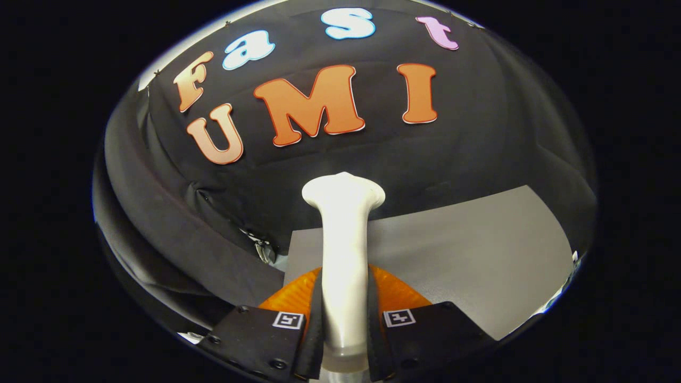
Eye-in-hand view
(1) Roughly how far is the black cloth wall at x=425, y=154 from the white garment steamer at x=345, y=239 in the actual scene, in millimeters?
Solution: 736 millimeters
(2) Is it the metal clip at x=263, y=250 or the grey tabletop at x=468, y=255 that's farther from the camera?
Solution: the metal clip
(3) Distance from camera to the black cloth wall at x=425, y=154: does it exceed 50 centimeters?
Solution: yes
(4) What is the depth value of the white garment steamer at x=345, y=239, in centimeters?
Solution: 13.6 centimeters
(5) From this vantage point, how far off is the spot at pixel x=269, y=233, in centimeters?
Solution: 111.4 centimeters
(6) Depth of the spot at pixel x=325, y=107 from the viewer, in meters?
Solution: 0.559 meters
